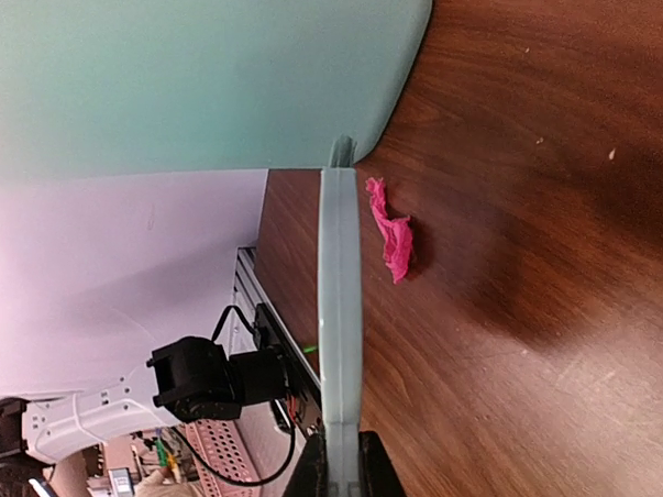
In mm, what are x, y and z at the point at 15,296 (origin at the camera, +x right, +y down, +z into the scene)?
(-478, 71, 421)

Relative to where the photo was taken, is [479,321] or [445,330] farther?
[445,330]

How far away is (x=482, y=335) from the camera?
19.8cm

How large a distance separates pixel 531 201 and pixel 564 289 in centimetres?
4.7

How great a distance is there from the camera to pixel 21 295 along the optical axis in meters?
0.426

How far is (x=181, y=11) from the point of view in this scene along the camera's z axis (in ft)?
0.463

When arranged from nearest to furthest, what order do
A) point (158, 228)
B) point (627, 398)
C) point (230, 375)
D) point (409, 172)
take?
point (627, 398) → point (409, 172) → point (230, 375) → point (158, 228)

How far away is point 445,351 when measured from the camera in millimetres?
223

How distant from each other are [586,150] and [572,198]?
2.4cm

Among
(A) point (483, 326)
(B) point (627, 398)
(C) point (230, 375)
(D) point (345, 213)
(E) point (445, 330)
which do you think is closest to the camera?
(D) point (345, 213)

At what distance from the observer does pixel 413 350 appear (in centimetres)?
24.9

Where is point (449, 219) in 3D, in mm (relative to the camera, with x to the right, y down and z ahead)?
(71, -18, 217)

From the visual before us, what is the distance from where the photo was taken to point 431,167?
226 mm

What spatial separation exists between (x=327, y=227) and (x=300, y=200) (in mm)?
299

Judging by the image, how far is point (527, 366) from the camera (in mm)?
172

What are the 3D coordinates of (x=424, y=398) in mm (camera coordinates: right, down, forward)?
(65, 105, 240)

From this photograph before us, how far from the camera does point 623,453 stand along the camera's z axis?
0.119 m

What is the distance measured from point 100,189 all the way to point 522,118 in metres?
0.465

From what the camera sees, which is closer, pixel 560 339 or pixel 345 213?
pixel 345 213

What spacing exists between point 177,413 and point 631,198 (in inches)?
15.71

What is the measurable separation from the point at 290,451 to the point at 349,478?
42.2 centimetres

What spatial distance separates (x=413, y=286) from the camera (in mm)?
247

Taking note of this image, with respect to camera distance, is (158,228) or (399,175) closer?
(399,175)
